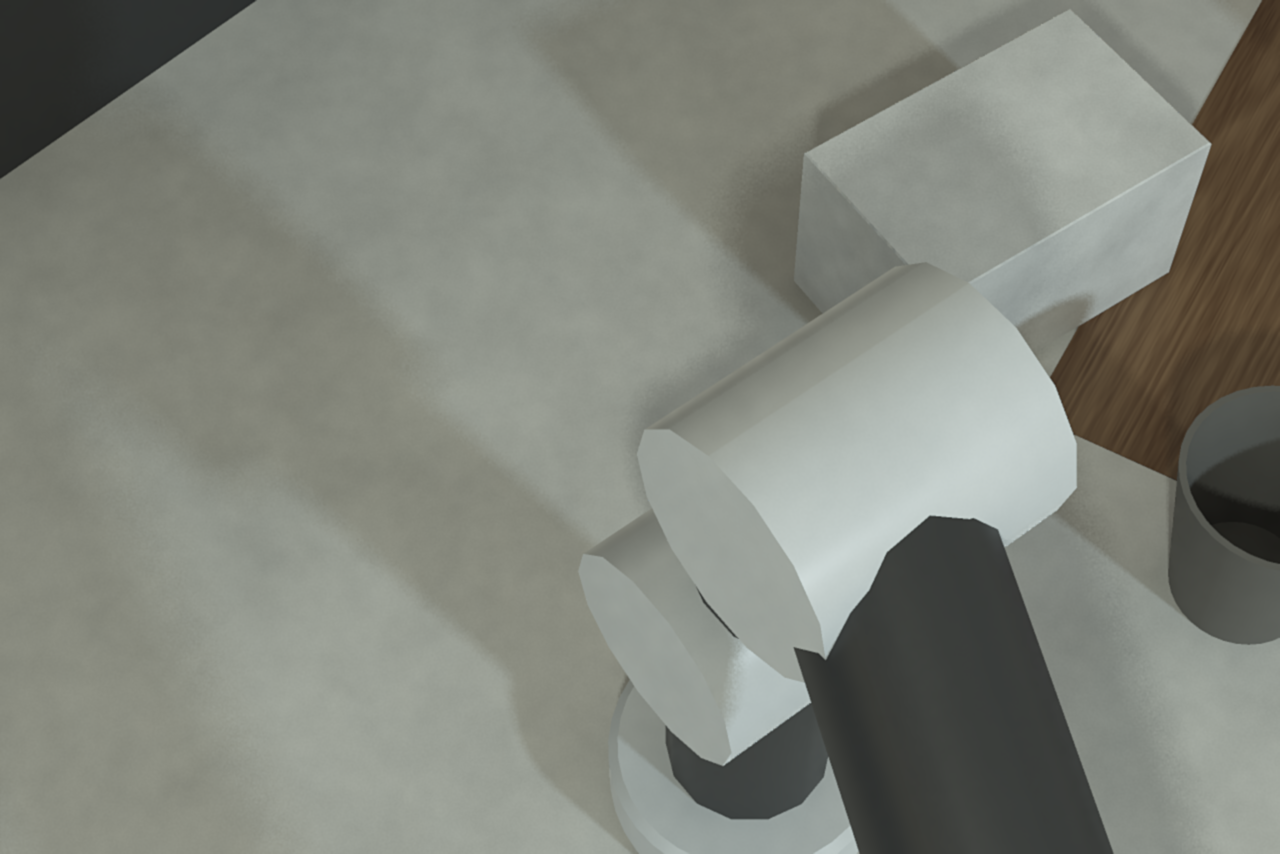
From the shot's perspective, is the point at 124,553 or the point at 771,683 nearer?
the point at 771,683

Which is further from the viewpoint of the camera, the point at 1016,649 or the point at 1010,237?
the point at 1010,237

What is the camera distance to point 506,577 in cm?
96.2

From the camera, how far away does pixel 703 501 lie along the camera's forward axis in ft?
2.004

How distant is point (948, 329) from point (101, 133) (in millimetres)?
626

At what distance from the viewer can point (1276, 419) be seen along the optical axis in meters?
0.913

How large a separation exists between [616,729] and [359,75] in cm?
41.1

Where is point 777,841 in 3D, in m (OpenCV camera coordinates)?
(0.055, 0.166, 0.858)

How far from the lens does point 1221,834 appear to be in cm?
89.3

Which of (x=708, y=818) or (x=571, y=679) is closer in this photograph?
(x=708, y=818)

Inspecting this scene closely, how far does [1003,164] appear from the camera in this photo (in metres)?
0.955

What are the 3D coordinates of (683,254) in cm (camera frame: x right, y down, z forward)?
(2.1, -8.5, 105.5)

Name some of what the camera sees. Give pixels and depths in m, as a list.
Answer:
- box (1009, 184): 0.949 m

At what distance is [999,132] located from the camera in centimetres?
96.5

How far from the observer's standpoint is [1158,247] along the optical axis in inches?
39.91

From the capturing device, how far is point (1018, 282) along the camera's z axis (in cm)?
95.0

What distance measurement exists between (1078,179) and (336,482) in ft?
1.194

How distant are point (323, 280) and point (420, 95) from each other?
125 millimetres
